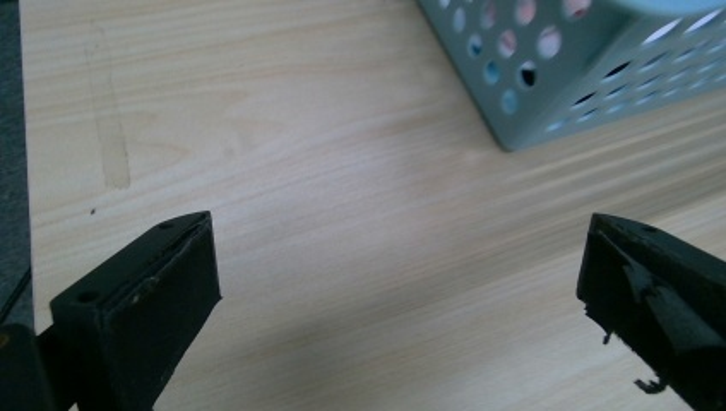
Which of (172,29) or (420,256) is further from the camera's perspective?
(172,29)

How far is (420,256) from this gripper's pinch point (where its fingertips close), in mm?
39

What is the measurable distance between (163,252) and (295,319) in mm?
75

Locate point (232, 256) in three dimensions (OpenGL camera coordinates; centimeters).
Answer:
(-5.0, -1.9, -14.2)

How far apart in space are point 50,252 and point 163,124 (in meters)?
0.064

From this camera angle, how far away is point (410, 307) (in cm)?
14.1

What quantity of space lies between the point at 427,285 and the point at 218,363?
0.081 metres

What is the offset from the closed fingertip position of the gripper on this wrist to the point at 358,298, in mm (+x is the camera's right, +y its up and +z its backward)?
(-11, -28, -27)

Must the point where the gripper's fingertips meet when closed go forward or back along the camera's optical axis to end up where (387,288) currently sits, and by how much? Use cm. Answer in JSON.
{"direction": "forward", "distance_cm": 2.9}

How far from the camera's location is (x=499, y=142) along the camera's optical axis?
0.168m

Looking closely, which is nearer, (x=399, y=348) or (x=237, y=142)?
(x=399, y=348)

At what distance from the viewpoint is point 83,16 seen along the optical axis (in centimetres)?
17.6

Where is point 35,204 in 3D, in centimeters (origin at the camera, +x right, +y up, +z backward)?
(-12.6, 0.0, -14.2)

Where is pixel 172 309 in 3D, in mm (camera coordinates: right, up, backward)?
(-37, -20, -71)

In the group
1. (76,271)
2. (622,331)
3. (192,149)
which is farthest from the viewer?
(192,149)

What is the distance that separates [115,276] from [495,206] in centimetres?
13.8

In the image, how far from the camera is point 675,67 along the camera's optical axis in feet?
0.442

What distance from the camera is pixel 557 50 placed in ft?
0.382

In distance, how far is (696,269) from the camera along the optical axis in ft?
0.200

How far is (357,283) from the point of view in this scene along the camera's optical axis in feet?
0.467

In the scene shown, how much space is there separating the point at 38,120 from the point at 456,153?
178 millimetres

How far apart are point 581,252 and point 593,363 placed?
4.3 cm

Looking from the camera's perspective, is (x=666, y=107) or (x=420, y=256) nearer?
(x=420, y=256)

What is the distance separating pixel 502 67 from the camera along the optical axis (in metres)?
0.145

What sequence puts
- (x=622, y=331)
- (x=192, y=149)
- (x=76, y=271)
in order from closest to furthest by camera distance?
(x=622, y=331), (x=76, y=271), (x=192, y=149)

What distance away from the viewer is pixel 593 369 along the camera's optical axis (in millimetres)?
139

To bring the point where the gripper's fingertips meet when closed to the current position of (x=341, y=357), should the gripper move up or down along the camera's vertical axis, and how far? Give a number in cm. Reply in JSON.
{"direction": "down", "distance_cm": 4.7}
